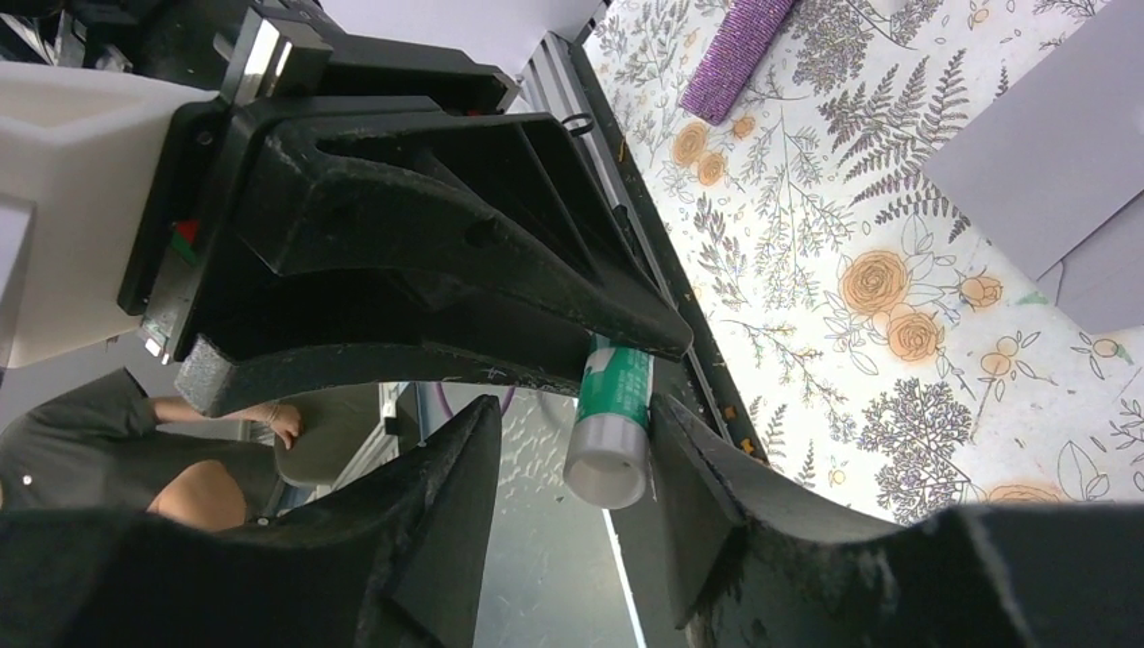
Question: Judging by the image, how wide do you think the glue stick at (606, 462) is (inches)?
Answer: ~0.7 in

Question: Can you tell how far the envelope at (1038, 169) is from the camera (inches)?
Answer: ~11.4 in

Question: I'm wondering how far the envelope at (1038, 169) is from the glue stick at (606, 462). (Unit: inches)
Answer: ~11.6 in

